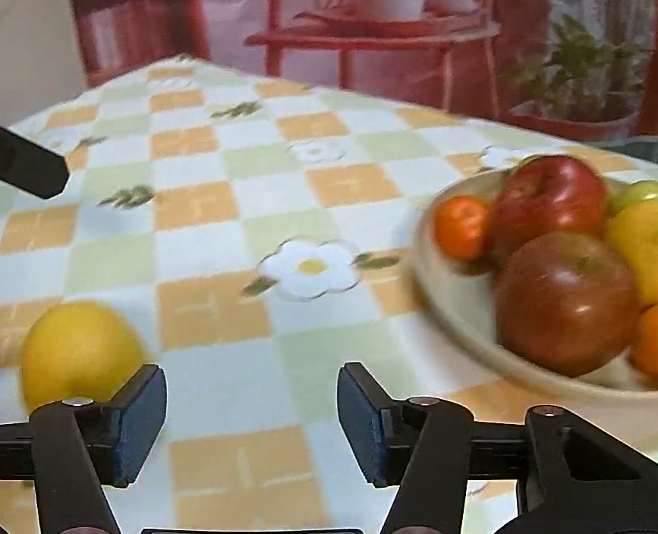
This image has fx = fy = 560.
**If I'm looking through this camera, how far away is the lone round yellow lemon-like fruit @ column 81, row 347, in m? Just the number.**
0.193

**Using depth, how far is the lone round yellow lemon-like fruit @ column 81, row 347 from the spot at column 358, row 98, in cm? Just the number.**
41.1

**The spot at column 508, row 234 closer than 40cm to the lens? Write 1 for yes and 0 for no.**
1

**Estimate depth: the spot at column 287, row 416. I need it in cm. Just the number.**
23.2

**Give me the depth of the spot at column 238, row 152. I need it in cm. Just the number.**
43.4

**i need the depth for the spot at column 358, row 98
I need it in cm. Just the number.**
53.5

